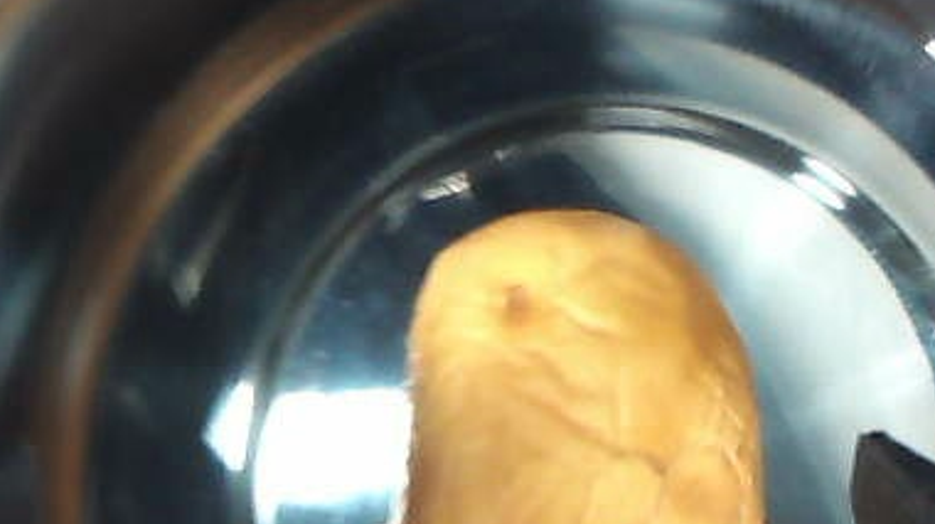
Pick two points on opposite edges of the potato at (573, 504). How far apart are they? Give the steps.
True size ≈ 4.7 cm
Endpoints: (399, 504), (763, 504)
Size in pixels = 763 − 399 = 364 px
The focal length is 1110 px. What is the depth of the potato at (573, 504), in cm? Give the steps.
Depth = focal length × true size / size in pixels = 1110 × 4.7 / 364 = 14.3 cm
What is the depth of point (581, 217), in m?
0.159
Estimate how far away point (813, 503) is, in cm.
20.6
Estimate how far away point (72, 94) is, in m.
0.157
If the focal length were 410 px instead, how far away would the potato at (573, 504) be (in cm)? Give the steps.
Depth = focal length × true size / size in pixels = 410 × 4.7 / 364 = 5.3 cm
